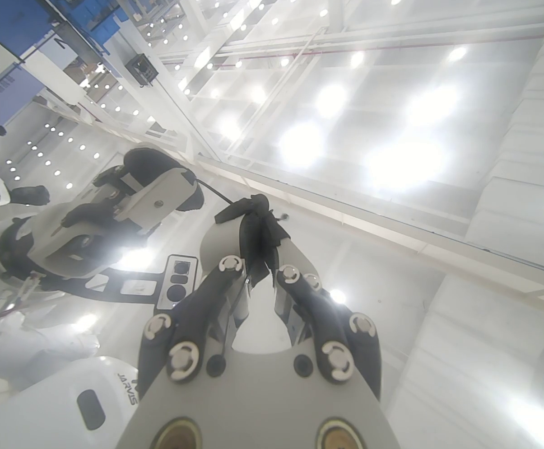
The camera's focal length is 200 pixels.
Who is nearer to the camera, the spot at pixel (350, 291) or the spot at pixel (297, 155)? the spot at pixel (350, 291)
What's the 3D distance the spot at pixel (297, 155) to the spot at pixel (295, 170)? Give it in metres. 0.32 metres
Who is nearer to the camera, the spot at pixel (222, 293) or the spot at pixel (83, 149)? the spot at pixel (222, 293)
depth from camera for the spot at pixel (79, 243)
Give it in metres. 0.14 metres
the spot at pixel (458, 105) further than 5.4 metres from cam
(Y/N) N
